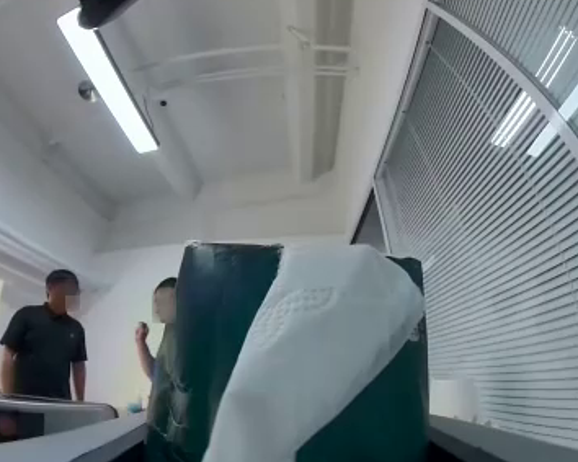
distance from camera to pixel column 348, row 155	2.357 m.
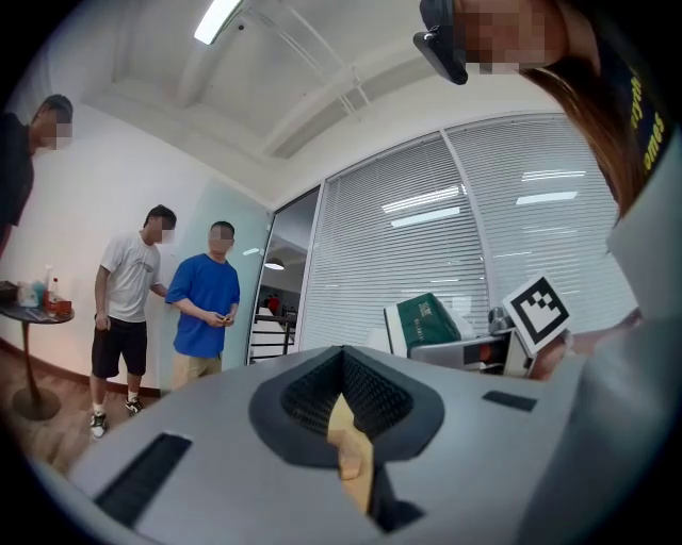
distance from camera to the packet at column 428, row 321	0.188 m.
